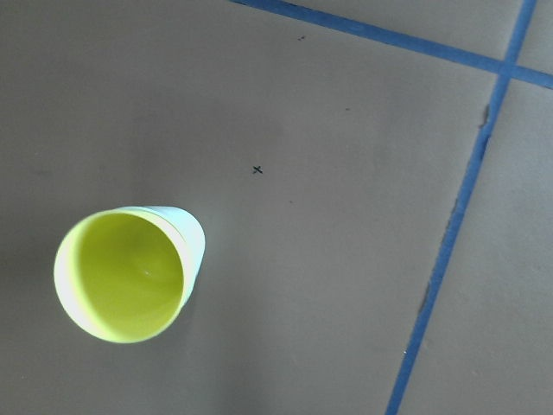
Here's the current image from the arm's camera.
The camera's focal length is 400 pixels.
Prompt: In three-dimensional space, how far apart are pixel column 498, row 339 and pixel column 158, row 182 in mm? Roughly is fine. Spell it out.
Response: three hundred twenty-three millimetres

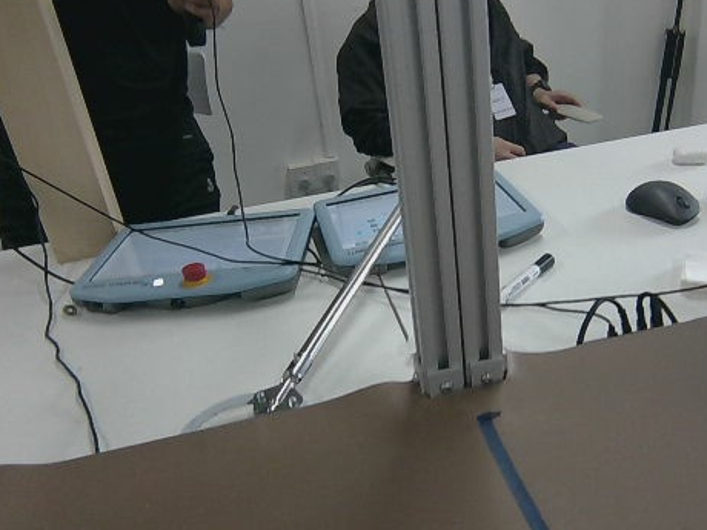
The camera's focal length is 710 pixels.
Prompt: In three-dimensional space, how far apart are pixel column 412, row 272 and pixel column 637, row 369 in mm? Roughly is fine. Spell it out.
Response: one hundred ninety-seven millimetres

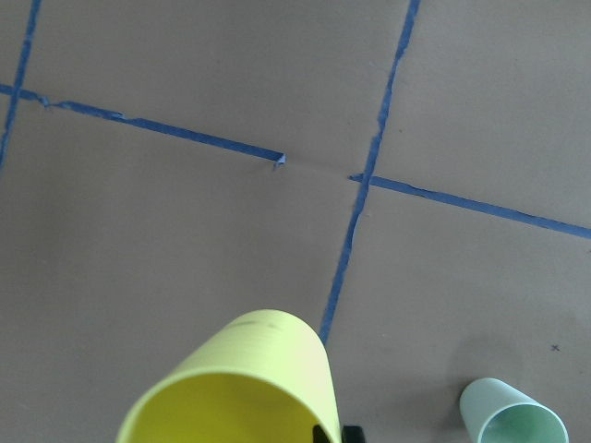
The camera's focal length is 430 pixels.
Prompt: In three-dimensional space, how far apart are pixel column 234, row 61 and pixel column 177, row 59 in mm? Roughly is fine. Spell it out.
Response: sixty-one millimetres

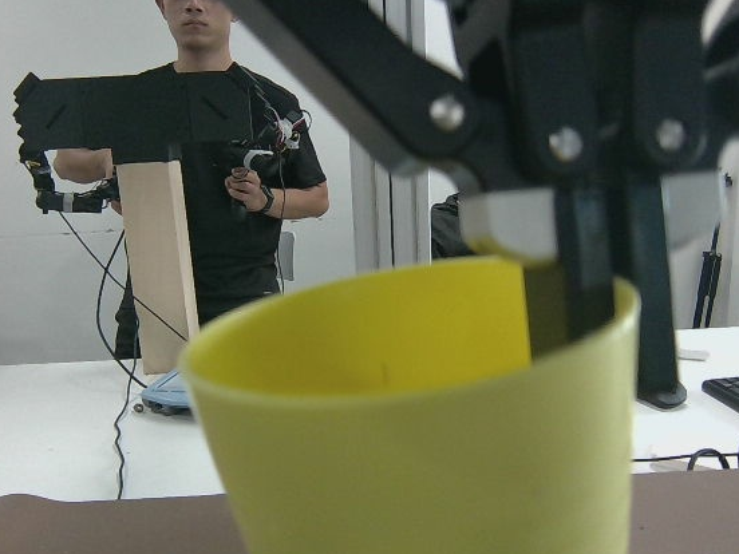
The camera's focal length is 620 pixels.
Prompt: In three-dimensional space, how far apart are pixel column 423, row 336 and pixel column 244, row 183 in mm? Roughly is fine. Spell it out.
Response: one thousand two hundred thirty-eight millimetres

